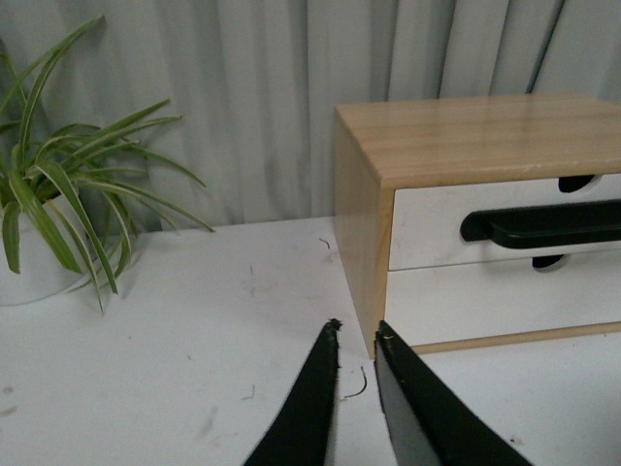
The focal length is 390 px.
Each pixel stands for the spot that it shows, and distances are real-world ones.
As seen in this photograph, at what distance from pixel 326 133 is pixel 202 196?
22.0 cm

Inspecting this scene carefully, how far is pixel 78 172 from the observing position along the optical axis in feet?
1.664

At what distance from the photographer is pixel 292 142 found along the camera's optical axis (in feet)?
1.930

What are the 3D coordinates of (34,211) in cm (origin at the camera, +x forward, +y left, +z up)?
(40.7, 29.3, 2.9)

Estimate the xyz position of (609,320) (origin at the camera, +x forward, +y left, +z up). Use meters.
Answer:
(0.408, -0.319, -0.088)

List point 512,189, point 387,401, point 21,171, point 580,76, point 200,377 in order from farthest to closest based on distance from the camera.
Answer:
1. point 580,76
2. point 21,171
3. point 200,377
4. point 512,189
5. point 387,401

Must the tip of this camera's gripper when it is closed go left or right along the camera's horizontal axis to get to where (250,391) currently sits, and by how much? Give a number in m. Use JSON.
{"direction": "left", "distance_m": 0.067}

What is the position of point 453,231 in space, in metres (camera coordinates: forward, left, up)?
(0.325, -0.120, 0.006)

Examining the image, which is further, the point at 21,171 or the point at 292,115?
the point at 292,115

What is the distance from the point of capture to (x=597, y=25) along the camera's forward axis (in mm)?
521

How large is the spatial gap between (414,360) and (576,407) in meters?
0.367

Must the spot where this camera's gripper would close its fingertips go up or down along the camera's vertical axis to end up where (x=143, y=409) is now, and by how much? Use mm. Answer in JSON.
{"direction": "down", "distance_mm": 139}

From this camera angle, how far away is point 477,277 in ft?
1.163

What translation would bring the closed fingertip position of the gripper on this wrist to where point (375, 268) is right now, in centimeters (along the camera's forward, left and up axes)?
(23.9, -4.8, -0.5)

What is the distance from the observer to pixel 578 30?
522mm

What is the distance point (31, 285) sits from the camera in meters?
0.491

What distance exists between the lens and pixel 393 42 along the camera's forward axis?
1.719 feet

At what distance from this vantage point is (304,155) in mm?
604

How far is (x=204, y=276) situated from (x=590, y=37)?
626mm

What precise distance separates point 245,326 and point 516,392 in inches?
11.39

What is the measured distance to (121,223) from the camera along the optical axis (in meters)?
0.528

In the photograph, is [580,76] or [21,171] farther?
[580,76]

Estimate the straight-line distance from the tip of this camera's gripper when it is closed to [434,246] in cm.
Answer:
24.9

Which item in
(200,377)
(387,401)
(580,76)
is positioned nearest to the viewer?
(387,401)

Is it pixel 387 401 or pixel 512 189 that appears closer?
pixel 387 401

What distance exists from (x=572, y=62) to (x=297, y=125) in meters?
0.401

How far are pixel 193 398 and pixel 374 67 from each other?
476 millimetres
